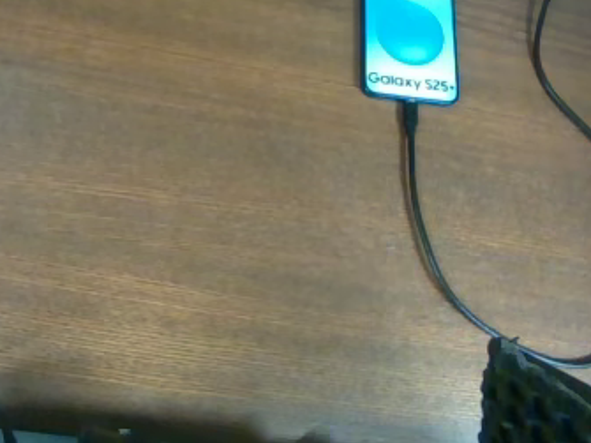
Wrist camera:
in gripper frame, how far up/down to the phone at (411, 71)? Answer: Move 0.045 m down.
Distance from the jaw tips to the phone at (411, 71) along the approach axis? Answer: Roughly 0.354 m ahead of the tips.
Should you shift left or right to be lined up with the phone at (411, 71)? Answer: Looks like right.
